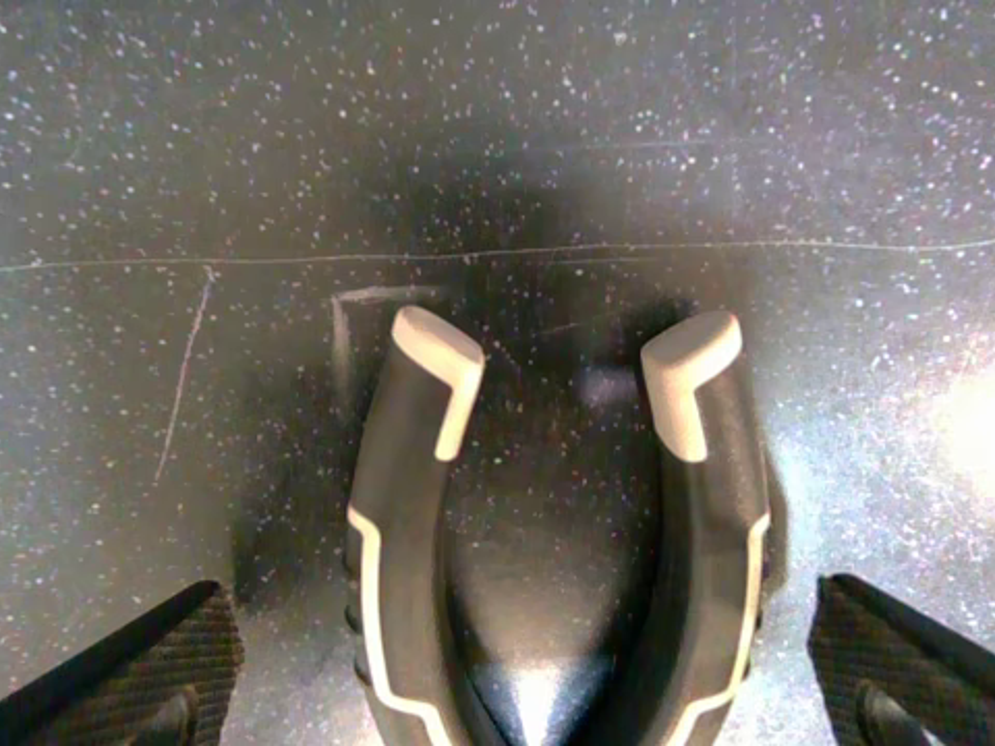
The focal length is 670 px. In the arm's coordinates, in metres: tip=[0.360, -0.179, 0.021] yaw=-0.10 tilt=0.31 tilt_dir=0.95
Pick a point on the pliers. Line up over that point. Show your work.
Pliers: pixel (668, 697)
Where the gripper would land: (506, 596)
Gap right in the picture ~ 0.021 m
Gap up in the picture ~ -0.008 m
Picture right, in the arm's axes = (cos(yaw), sin(yaw)) = (cos(-0.10), sin(-0.10)) = (0.995, -0.100)
Picture up, in the arm's axes = (-sin(yaw), cos(yaw)) = (0.100, 0.995)
Move = gap right * picture right + gap up * picture up = 0.021 * (0.995, -0.100) + (-0.008) * (0.100, 0.995) = (0.020, -0.010) m
Target = tip + move = (0.360, -0.179) + (0.020, -0.010) = (0.380, -0.189) m
Length of the move = sqrt(0.020**2 + (-0.010)**2) = 0.022 m
Already lined up (within 0.02 m)? 0.022 >= 0.02, so no
